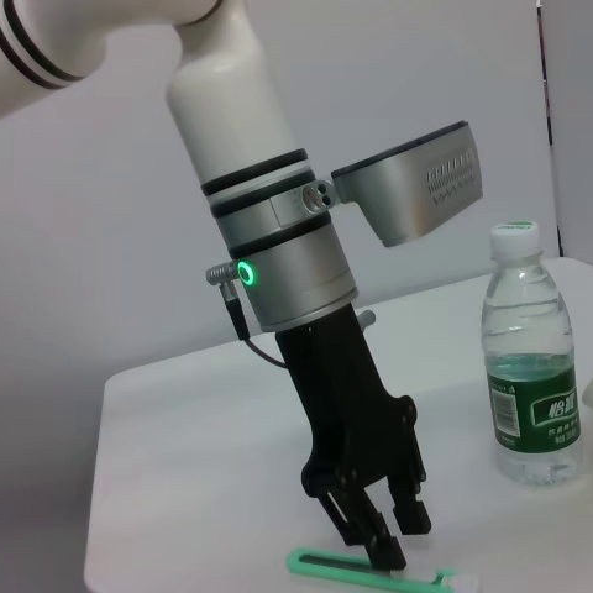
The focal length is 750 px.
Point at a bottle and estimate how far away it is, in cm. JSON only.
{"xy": [526, 332], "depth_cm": 48.2}
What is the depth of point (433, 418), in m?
0.63
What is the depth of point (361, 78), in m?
0.88
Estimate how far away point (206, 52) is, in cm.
38.0
